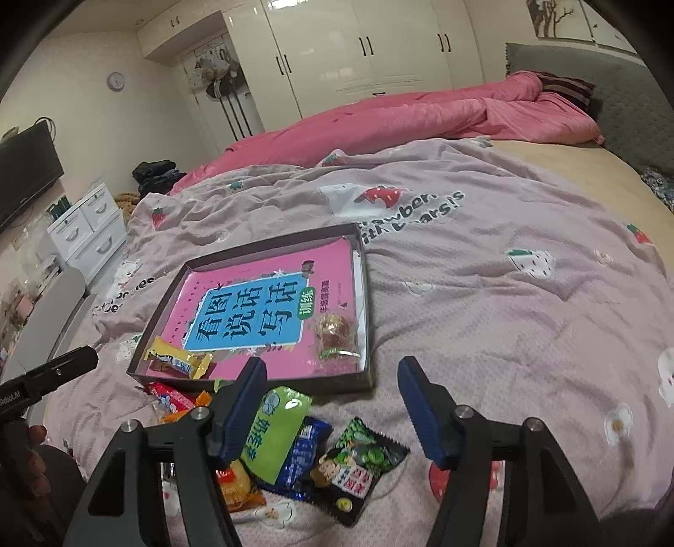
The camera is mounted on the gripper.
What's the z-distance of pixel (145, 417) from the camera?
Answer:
22.5 centimetres.
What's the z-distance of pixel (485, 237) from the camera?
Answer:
27.9 centimetres.
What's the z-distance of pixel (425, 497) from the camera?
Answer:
12.8 centimetres.
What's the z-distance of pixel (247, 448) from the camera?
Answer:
16.9 centimetres.
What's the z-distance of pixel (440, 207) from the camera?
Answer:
33.4 centimetres.
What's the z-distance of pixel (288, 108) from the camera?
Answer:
203.6 centimetres.
